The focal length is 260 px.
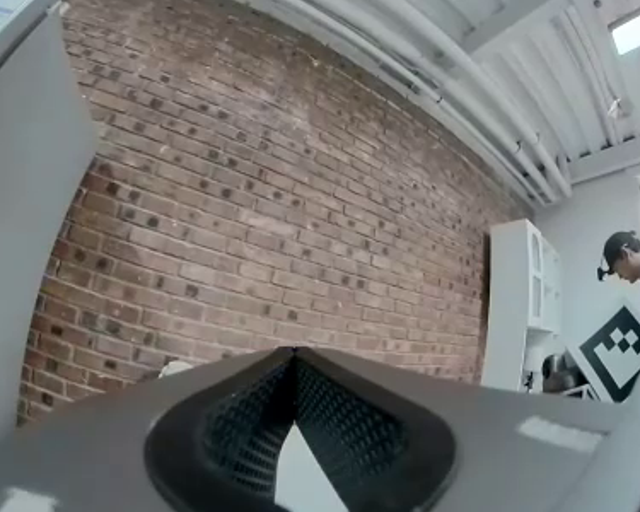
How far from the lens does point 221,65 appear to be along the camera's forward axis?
32.64 inches

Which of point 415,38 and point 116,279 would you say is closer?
point 116,279

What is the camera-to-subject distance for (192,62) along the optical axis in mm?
768

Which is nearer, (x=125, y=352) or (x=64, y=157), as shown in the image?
(x=64, y=157)

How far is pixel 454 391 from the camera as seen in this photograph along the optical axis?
2.98 inches

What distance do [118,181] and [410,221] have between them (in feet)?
4.084

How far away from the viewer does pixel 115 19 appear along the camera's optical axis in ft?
1.949

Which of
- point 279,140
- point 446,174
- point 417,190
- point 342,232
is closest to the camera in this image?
point 279,140

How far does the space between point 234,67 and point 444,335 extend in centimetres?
164.1

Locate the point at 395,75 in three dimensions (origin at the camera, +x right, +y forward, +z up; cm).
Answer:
(48.4, 134.1, 107.4)

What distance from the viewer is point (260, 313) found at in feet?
2.776

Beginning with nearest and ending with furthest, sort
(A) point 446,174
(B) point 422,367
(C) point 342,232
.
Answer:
(C) point 342,232 < (B) point 422,367 < (A) point 446,174

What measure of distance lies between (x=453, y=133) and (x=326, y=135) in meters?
1.151

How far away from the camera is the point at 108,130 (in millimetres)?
616

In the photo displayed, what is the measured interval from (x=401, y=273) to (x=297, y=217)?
573 mm

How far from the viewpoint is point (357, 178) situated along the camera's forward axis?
3.669 ft

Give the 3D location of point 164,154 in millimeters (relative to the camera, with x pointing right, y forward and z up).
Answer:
(-505, 714, 328)

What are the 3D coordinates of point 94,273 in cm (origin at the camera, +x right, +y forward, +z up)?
(-64.8, 59.2, -6.9)

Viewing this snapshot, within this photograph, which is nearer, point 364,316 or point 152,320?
point 152,320

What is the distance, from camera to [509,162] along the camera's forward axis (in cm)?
181.1

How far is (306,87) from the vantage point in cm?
103.1

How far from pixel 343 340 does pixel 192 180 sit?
2.662 feet

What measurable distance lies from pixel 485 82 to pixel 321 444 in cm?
173.9
